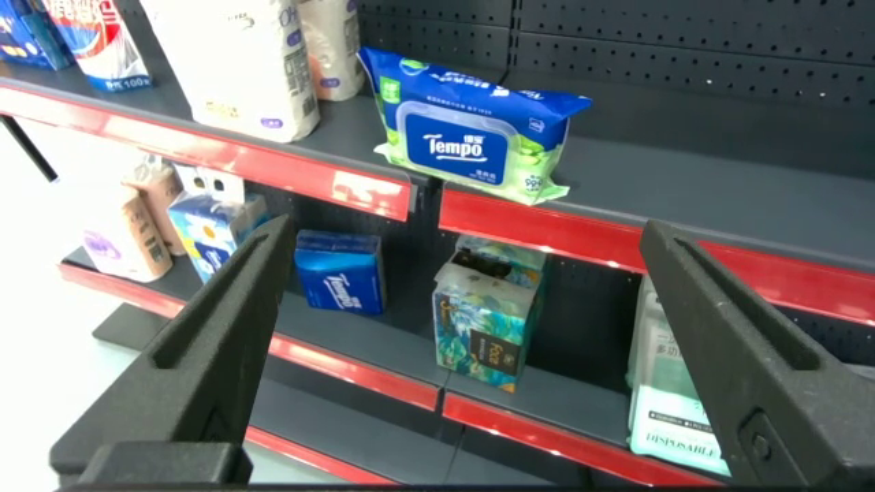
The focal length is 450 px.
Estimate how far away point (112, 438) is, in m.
0.065
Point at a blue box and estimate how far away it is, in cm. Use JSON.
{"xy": [338, 269], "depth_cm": 67.0}
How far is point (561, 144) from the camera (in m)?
0.359
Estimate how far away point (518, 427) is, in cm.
62.7
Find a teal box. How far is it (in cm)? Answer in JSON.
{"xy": [486, 315], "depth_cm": 55.7}
